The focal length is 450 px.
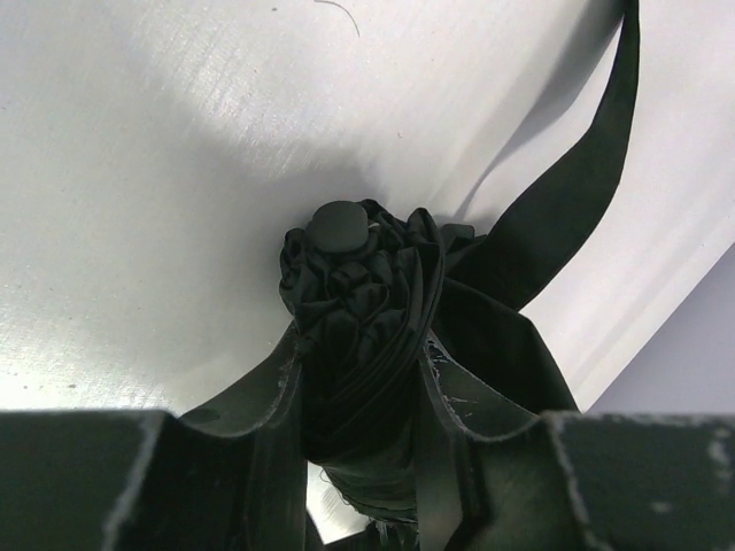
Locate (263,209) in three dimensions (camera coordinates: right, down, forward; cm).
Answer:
(-2.9, -1.9, 12.0)

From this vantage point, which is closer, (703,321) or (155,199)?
(155,199)

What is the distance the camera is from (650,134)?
0.244 meters

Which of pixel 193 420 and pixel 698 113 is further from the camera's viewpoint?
pixel 698 113

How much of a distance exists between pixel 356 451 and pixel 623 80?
16.5 cm

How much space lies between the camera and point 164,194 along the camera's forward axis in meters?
0.101

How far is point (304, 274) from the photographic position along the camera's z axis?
11.9 cm

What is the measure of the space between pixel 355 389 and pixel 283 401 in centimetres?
3.0

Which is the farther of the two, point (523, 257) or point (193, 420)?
point (523, 257)

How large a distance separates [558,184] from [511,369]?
73 mm

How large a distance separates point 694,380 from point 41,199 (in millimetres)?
856

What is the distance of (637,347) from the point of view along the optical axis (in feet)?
2.129

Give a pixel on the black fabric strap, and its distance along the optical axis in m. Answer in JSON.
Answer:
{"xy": [603, 161], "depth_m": 0.170}

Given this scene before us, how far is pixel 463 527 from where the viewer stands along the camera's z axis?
6.0 cm

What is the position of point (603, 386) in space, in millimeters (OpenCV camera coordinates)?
(342, 158, 657)

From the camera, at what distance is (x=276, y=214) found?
0.405ft

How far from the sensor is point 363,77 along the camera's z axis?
11.5 cm

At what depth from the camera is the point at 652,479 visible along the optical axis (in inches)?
1.24
